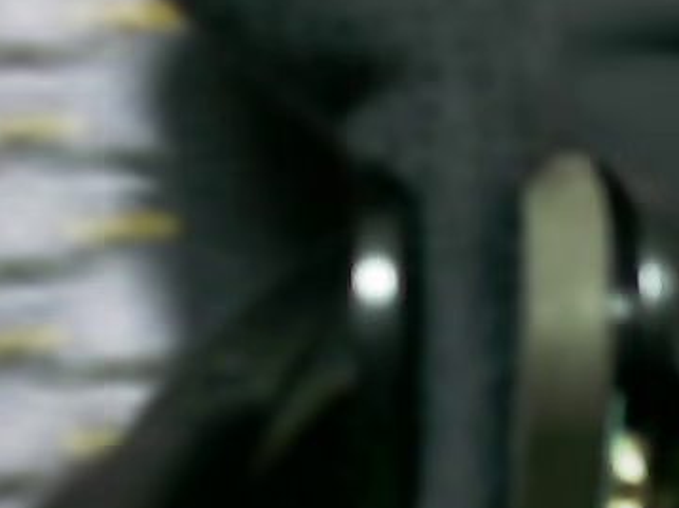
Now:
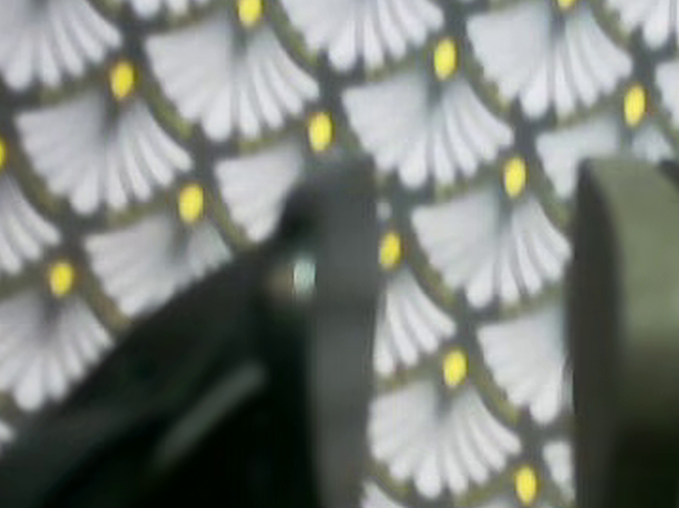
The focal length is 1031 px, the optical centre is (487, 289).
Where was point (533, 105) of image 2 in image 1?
out of view
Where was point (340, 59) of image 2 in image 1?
out of view
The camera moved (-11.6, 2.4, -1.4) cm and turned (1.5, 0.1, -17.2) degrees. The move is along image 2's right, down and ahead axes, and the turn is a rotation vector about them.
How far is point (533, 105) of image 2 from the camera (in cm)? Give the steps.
In image 1: out of view, so can't triangulate
Depth by eye ≈ 20.5 cm
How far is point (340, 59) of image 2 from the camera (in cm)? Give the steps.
In image 1: out of view, so can't triangulate
Depth by eye ≈ 20.2 cm
